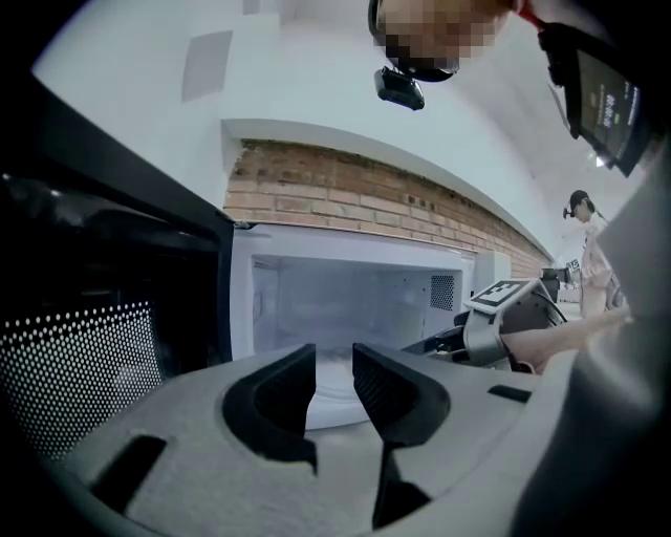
Figure out whether the point at (333, 249) or the point at (386, 305) is nearer the camera.
Between the point at (386, 305) and the point at (333, 249), the one closer to the camera is the point at (333, 249).

What's farther from the viewpoint: the point at (240, 181) or the point at (212, 141)?
When the point at (240, 181) and the point at (212, 141) are compared by camera distance, the farther is the point at (240, 181).

what depth is the point at (395, 335) at
No need to be exact.
The camera is separated from the point at (395, 335) by 34 cm.

Which is farther from the spot the photo was taken from, the point at (338, 349) or the point at (216, 227)?
In terms of distance to the camera, between the point at (338, 349) and the point at (216, 227) the larger belongs to the point at (338, 349).

Between the point at (240, 181) and the point at (216, 227), what's the distance? No need to be exact.
The straight-line distance between the point at (240, 181) and the point at (216, 227) is 51 cm.

The point at (338, 349) to the point at (212, 141), how far? No need to be exact.
The estimated distance from the point at (212, 141) to the point at (338, 349) is 65 cm.

